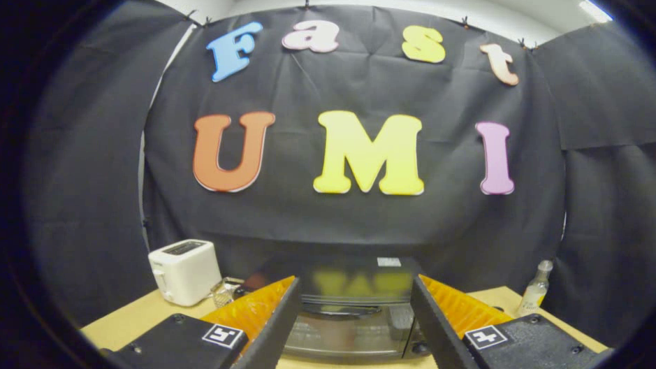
1. depth of point (206, 169)
(A) 18 inches (B) 28 inches (C) 64 inches (D) 42 inches
(B) 28 inches
2. Measure how far the white toaster seen at (184, 272) and the oven seen at (348, 312) are from each other.
(A) 17 inches (B) 12 inches
(A) 17 inches
3. Depth reading at the oven seen at (348, 312)?
(A) 17 inches (B) 29 inches (C) 10 inches
(C) 10 inches
4. I'd like to know the distance between point (206, 169) and point (273, 175).
(A) 7 inches (B) 10 inches (C) 4 inches (D) 5 inches
(B) 10 inches
5. How far away from the viewer does point (223, 133) sit?
(A) 29 inches (B) 12 inches (C) 18 inches (D) 7 inches
(A) 29 inches
6. How far is point (539, 177) located from point (468, 246)?
(A) 6 inches (B) 11 inches (C) 19 inches
(C) 19 inches
